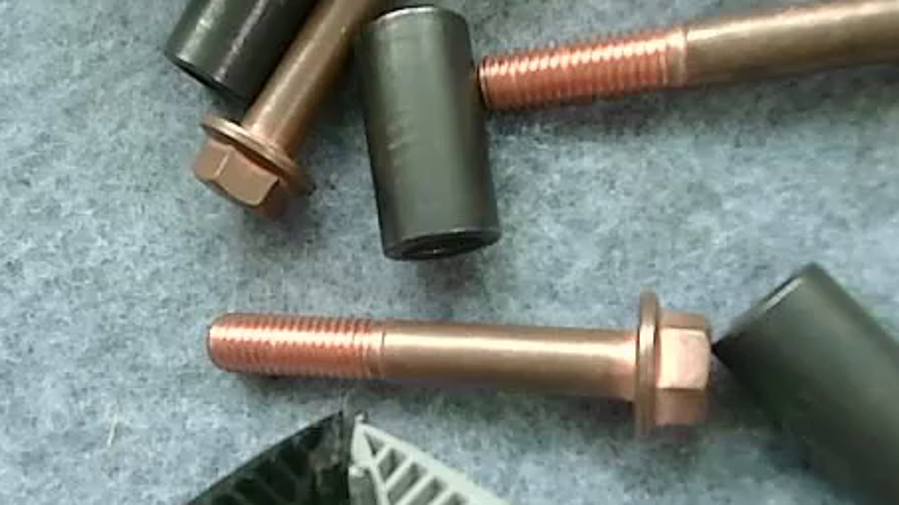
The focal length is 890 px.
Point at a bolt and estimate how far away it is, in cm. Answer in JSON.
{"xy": [450, 353], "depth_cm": 13.2}
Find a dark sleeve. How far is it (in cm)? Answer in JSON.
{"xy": [430, 131], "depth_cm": 13.0}
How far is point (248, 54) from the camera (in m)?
0.138
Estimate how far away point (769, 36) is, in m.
0.124
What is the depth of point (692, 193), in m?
0.135
